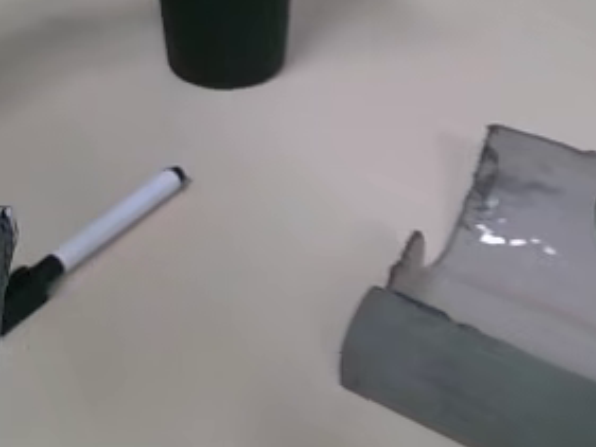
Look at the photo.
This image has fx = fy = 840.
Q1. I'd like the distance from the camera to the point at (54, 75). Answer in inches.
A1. 15.5 in

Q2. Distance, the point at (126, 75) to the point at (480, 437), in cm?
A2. 24.7 cm

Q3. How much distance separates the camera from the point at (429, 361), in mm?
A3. 225 mm

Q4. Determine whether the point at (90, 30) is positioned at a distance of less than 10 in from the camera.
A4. no

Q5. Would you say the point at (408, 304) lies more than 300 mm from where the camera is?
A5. no

